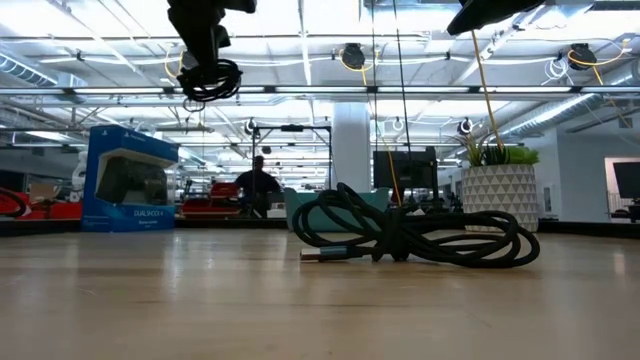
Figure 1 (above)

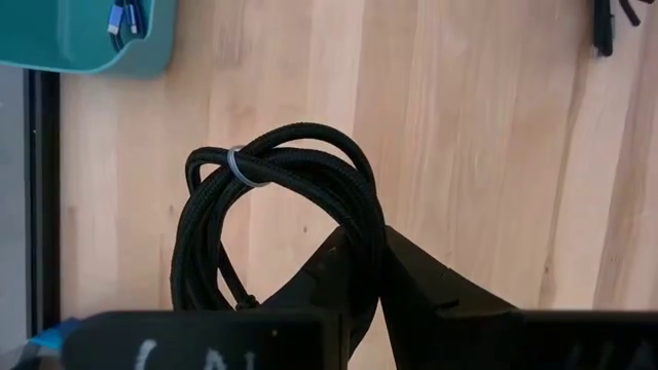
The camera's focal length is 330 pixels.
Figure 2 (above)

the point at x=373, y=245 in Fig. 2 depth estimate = 90 mm
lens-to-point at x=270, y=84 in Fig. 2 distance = 310 mm
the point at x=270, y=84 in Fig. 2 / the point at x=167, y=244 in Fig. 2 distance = 188 mm
